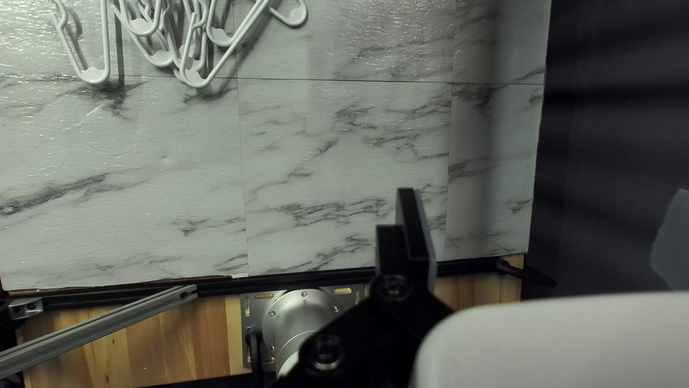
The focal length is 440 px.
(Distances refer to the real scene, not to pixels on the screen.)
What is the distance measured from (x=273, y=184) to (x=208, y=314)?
0.21 meters

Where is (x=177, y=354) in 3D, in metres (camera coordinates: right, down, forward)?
(-0.245, 0.236, 0.645)

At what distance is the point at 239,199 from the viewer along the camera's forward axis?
2.027 feet

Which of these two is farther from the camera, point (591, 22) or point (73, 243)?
point (591, 22)

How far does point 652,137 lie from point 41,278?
876 millimetres

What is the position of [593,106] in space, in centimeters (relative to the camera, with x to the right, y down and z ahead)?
(42.4, -14.9, 73.9)

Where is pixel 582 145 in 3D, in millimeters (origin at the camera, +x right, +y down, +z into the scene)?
(424, -87, 771)

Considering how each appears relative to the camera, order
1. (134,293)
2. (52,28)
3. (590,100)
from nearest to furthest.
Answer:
1. (52,28)
2. (134,293)
3. (590,100)

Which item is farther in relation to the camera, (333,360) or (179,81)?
(179,81)

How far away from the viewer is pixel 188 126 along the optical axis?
58.7 cm

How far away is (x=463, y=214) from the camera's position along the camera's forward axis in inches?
27.44

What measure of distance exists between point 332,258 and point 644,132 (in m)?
0.51

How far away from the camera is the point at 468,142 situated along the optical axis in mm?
678

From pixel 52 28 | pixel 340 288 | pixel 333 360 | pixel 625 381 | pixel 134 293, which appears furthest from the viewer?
pixel 340 288

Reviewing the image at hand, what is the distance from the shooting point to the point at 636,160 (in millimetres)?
666

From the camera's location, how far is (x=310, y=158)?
629 mm

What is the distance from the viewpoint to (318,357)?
0.296 ft

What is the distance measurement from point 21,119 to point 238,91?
25.8cm

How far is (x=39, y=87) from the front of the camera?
54.2 cm

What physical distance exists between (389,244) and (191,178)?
52.4cm

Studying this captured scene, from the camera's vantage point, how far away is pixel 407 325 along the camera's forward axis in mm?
92

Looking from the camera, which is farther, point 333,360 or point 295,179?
point 295,179

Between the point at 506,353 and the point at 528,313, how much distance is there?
0.01m
